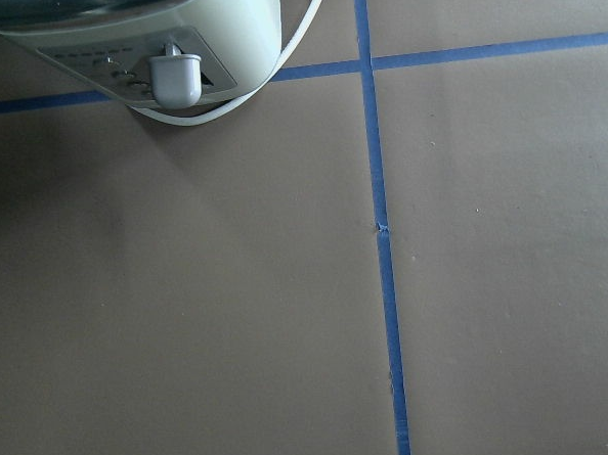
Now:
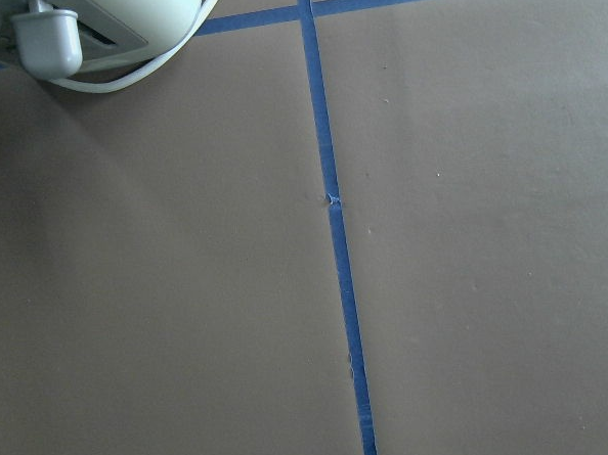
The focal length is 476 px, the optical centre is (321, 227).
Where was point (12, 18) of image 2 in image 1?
[151, 59]
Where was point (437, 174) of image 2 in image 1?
[476, 209]
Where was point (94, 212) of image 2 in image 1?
[169, 228]
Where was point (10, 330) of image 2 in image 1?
[83, 331]
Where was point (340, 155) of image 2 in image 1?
[389, 189]
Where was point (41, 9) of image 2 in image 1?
[174, 53]
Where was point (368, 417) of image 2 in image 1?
[405, 433]
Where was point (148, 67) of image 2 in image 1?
[228, 106]
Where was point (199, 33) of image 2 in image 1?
[273, 79]
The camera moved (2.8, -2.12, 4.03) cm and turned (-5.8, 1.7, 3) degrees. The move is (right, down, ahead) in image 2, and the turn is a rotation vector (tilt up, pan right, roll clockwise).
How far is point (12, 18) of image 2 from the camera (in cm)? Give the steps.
Match in image 1: (151, 59)
Lens distortion: small
With the camera's turn undone = (151, 59) rotated by (5.8, -1.7, -3) degrees = (117, 10)
Disparity in x = 117 - 12 = 105 px
Pixels from centre = 117 - 321 = -204 px
Depth = (focal length * move right - pixels from centre * move ahead) / disparity = (476 * 2.8 - (-204) * 4.03) / 105 = (1332.8 - (-822.12)) / 105 = 2154.92 / 105 = 20.5 cm
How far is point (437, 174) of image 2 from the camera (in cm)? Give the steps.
Match in image 1: (476, 209)
Lens distortion: small
With the camera's turn undone = (476, 209) rotated by (5.8, -1.7, -3) degrees = (460, 153)
Disparity in x = 460 - 437 = 23 px
Pixels from centre = 460 - 321 = 139 px
Depth = (focal length * move right - pixels from centre * move ahead) / disparity = (476 * 2.8 - 139 * 4.03) / 23 = (1332.8 - 560.17) / 23 = 772.63 / 23 = 33.6 cm
